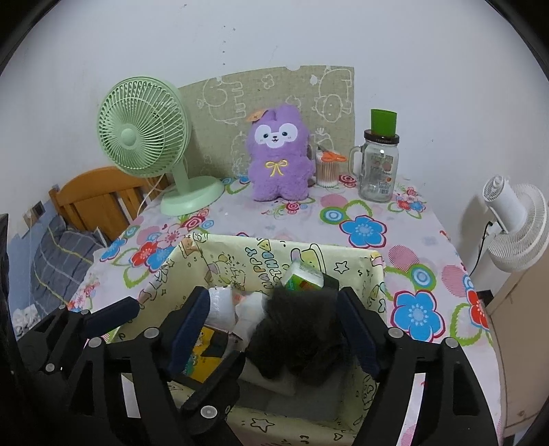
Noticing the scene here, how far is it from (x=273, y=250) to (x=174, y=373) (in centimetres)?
14.1

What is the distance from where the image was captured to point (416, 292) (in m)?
0.223

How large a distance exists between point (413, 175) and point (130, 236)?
72.7 cm

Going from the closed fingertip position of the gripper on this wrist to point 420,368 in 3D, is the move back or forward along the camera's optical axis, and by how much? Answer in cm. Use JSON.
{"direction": "back", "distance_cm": 7.3}

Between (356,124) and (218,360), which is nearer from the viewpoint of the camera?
(218,360)

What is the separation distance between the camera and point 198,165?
55.6cm

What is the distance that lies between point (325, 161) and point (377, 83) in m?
0.247

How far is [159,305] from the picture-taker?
16.5 centimetres

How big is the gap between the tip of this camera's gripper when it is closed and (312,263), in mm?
65

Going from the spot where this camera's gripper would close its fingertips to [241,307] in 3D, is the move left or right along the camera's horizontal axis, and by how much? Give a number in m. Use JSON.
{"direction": "left", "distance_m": 0.031}

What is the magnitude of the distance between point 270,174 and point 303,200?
0.277 feet

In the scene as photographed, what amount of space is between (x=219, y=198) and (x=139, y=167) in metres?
0.197

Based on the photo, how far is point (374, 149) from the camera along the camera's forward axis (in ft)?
1.092

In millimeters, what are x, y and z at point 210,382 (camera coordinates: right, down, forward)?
(-29, 68, 77)

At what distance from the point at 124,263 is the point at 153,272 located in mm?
91

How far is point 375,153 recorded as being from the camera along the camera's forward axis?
0.336 meters

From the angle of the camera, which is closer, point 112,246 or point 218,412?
point 218,412

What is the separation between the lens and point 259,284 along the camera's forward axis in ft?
0.720

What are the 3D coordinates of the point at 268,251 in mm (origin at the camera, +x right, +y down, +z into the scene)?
(-4, 15, 191)

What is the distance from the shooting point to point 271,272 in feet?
0.673

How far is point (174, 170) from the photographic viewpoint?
433 millimetres

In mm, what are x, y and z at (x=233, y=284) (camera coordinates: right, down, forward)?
(-45, 56, 234)

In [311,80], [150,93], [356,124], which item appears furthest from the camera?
[356,124]

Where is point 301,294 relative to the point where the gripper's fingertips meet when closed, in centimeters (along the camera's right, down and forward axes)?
(2.1, 0.9, 3.0)

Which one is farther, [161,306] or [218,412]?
[161,306]

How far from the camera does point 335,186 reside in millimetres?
455

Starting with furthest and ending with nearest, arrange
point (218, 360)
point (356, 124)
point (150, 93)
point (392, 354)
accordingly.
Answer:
point (356, 124)
point (150, 93)
point (218, 360)
point (392, 354)
